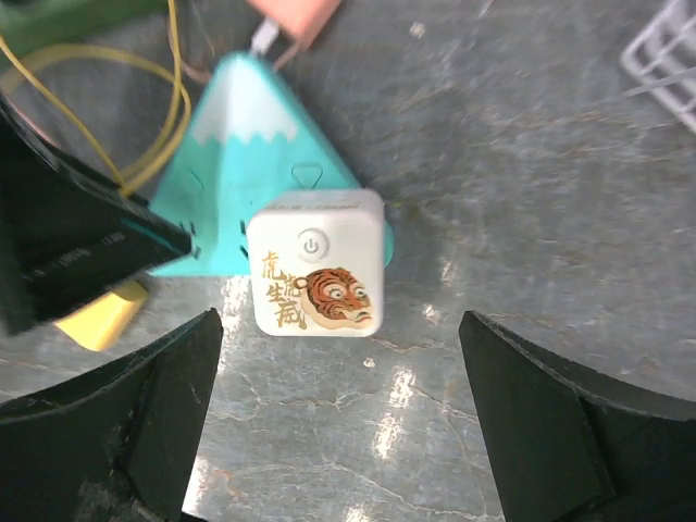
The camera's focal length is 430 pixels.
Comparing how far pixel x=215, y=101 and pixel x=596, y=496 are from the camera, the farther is pixel x=215, y=101.
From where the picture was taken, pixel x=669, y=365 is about 25.7 centimetres away.
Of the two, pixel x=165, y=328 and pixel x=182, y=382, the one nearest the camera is pixel x=182, y=382.
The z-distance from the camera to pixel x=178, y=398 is 11.2 centimetres.
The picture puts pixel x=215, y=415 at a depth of 28.8 centimetres.
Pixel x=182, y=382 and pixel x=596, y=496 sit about 9.6 centimetres from each other.
